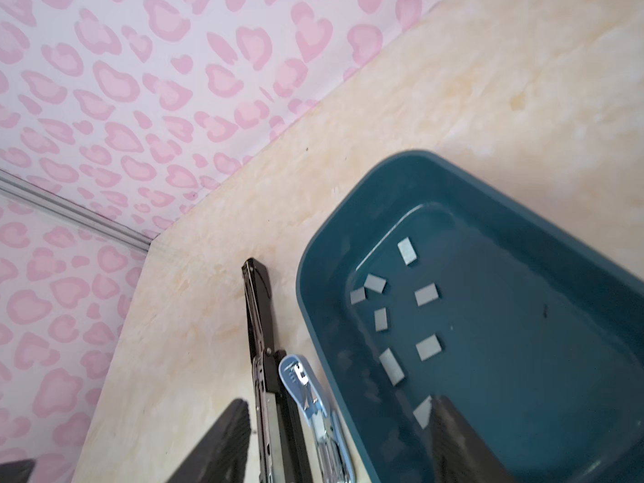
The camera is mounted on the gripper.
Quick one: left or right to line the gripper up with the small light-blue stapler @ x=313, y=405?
left
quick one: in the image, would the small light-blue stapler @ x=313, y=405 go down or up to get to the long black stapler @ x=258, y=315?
up
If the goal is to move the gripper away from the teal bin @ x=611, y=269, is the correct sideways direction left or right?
left
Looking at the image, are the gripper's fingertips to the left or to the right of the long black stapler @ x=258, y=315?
right
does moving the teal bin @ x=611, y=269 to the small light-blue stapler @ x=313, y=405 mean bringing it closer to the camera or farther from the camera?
farther
